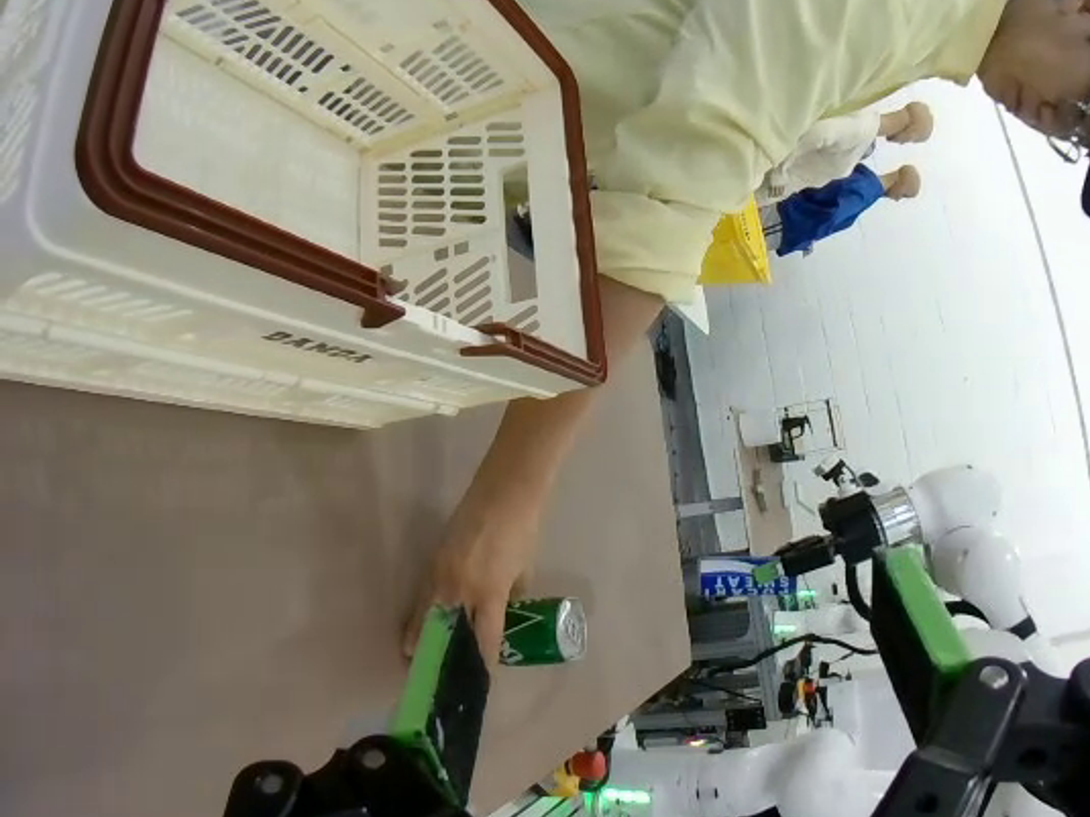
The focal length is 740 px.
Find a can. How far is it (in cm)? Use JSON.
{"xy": [545, 632], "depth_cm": 53.1}
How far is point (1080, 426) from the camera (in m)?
3.84
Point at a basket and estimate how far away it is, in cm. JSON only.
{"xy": [278, 115], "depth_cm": 48.5}
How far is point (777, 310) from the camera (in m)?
4.61
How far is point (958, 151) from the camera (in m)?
4.26
